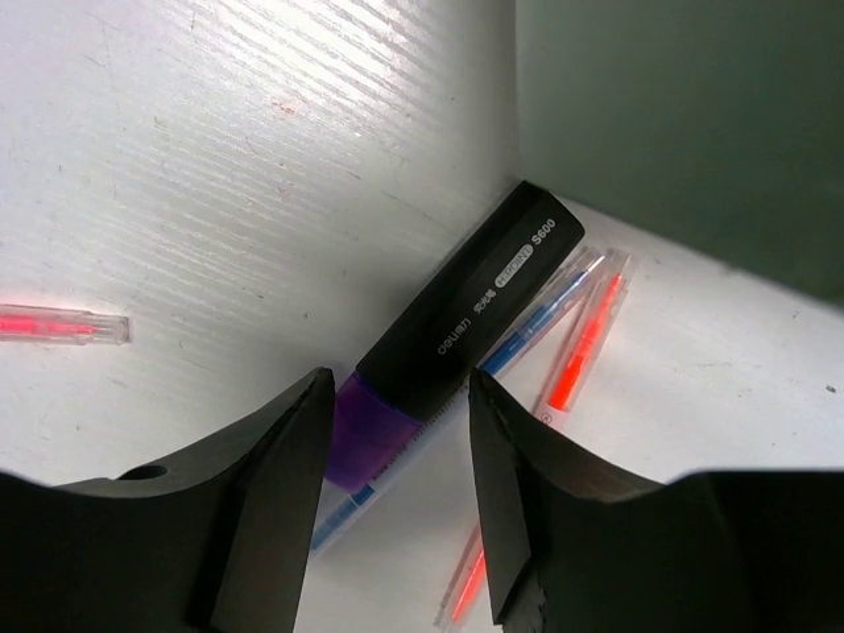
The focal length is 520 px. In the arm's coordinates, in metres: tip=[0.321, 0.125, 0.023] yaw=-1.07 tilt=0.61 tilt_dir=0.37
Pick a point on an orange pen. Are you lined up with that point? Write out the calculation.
Orange pen: at (580, 348)
Spot straight below the gripper: (400, 381)
Error right in the picture ≈ 0.057 m
Error up in the picture ≈ 0.005 m
Picture right, in the arm's axes = (cos(yaw), sin(yaw)) = (cos(-1.07), sin(-1.07)) = (0.480, -0.877)
Picture up, in the arm's axes = (-sin(yaw), cos(yaw)) = (0.877, 0.480)
Move = error right × picture right + error up × picture up = 0.057 × (0.480, -0.877) + 0.005 × (0.877, 0.480) = (0.032, -0.048) m
New position = tip + move = (0.321, 0.125) + (0.032, -0.048) = (0.353, 0.077) m
Length of the move = √(0.032² + (-0.048)²) = 0.058 m
Lined up (within 0.02 m)? 0.058 ≥ 0.02, so no
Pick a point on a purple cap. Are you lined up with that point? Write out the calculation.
Purple cap: at (369, 433)
Spot straight below the gripper: (400, 381)
Error right in the picture ≈ -0.009 m
Error up in the picture ≈ -0.017 m
Picture right, in the arm's axes = (cos(yaw), sin(yaw)) = (cos(-1.07), sin(-1.07)) = (0.480, -0.877)
Picture up, in the arm's axes = (-sin(yaw), cos(yaw)) = (0.877, 0.480)
Move = error right × picture right + error up × picture up = -0.009 × (0.480, -0.877) + (-0.017) × (0.877, 0.480) = (-0.019, 0.000) m
New position = tip + move = (0.321, 0.125) + (-0.019, 0.000) = (0.302, 0.125) m
Length of the move = √((-0.019)² + 0.000²) = 0.019 m
Lined up (within 0.02 m)? 0.019 < 0.02, so yes
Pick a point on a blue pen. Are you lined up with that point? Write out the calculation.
Blue pen: at (541, 323)
Spot straight below the gripper: (400, 381)
Error right in the picture ≈ 0.044 m
Error up in the picture ≈ 0.014 m
Picture right, in the arm's axes = (cos(yaw), sin(yaw)) = (cos(-1.07), sin(-1.07)) = (0.480, -0.877)
Picture up, in the arm's axes = (-sin(yaw), cos(yaw)) = (0.877, 0.480)
Move = error right × picture right + error up × picture up = 0.044 × (0.480, -0.877) + 0.014 × (0.877, 0.480) = (0.033, -0.032) m
New position = tip + move = (0.321, 0.125) + (0.033, -0.032) = (0.354, 0.093) m
Length of the move = √(0.033² + (-0.032)²) = 0.046 m
Lined up (within 0.02 m)? 0.046 ≥ 0.02, so no
